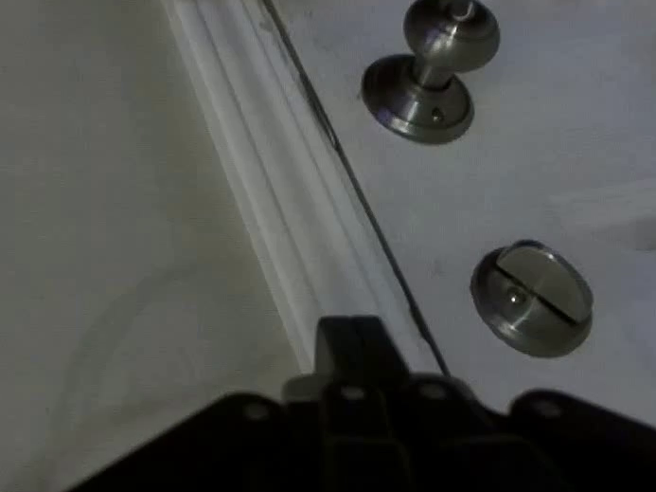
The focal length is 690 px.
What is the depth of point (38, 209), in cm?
32.2
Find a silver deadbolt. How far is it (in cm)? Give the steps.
Location: (532, 298)
Opposite edges: (488, 254), (579, 345)
Size in the image = sqrt((579 - 488)^2 + (345 - 254)^2) = 129 px
Real size ≈ 6.3 cm
Distance = focal length * real size / size in the image = 690 * 6.3 / 129 = 33.7 cm
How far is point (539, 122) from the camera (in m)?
0.429
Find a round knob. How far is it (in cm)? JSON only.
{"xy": [452, 32], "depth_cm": 35.7}
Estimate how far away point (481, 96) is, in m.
0.430
